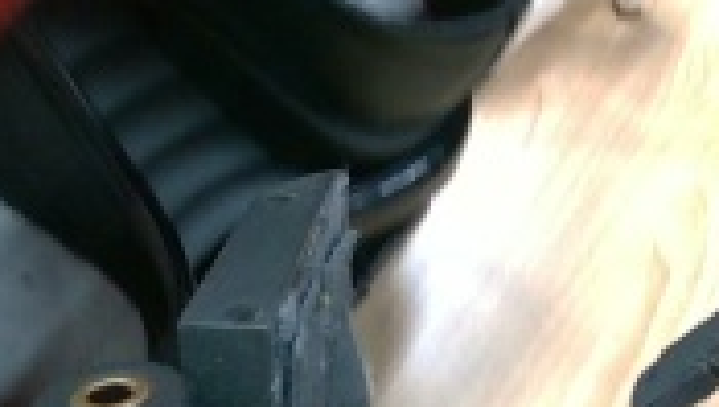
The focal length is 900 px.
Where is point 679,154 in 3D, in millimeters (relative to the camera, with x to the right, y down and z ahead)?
(174, -27, 470)

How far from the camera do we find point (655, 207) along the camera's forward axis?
1.474 feet

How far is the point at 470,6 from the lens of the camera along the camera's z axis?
1.047 ft

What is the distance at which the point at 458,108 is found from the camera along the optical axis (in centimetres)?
32.8

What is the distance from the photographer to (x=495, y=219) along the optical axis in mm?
435

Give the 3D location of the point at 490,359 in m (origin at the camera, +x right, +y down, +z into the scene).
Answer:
(0.060, 0.070, 0.395)

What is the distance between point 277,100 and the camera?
0.289 m

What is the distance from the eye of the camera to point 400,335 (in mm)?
397

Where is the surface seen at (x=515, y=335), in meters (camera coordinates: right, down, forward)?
(0.072, 0.060, 0.403)

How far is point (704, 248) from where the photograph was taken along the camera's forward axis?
43.9cm

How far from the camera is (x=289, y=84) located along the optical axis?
0.937 feet

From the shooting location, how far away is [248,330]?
0.076 metres
